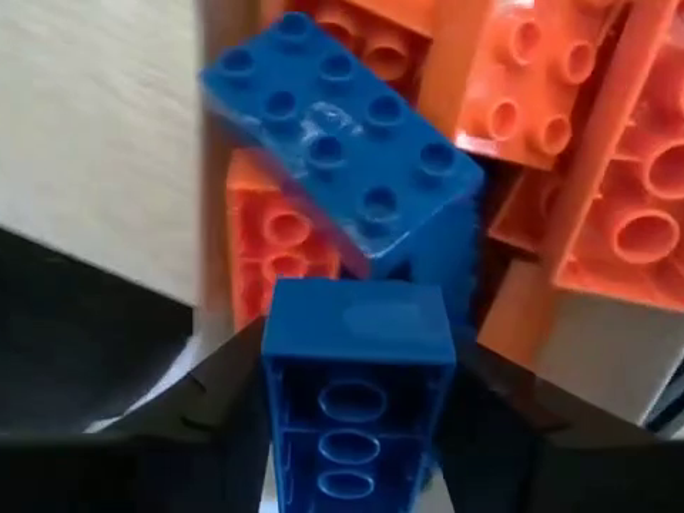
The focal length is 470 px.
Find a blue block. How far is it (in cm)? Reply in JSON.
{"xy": [365, 161], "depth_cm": 10.2}
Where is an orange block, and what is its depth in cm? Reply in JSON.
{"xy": [280, 248], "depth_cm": 13.4}
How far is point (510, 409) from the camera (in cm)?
6.7
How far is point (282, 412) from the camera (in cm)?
8.6
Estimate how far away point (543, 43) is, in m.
0.098
